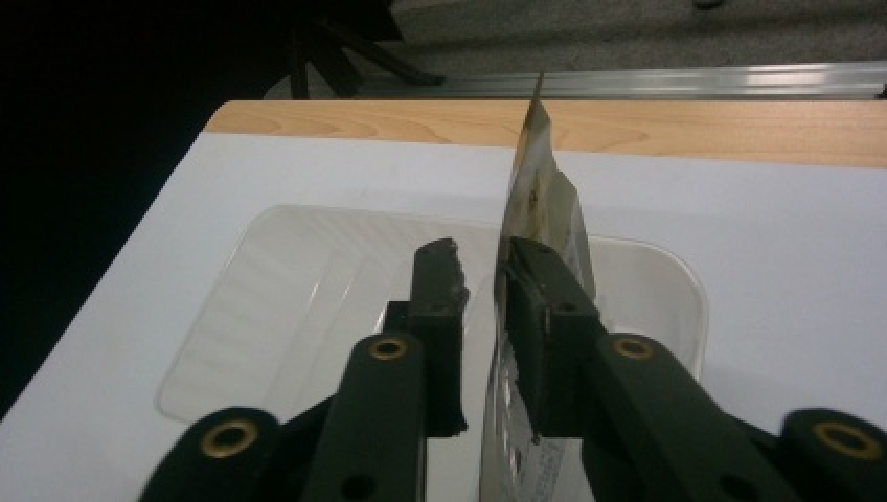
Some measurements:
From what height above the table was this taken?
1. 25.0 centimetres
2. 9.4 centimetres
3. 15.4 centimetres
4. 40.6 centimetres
1. 25.0 centimetres

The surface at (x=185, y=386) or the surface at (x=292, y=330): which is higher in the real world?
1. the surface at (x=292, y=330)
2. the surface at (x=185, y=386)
2. the surface at (x=185, y=386)

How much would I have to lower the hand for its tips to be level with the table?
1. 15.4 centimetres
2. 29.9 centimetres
1. 15.4 centimetres

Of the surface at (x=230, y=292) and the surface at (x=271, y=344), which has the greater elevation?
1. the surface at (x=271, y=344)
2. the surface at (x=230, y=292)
2. the surface at (x=230, y=292)

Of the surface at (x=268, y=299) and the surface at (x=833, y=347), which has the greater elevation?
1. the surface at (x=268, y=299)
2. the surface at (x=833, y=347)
1. the surface at (x=268, y=299)

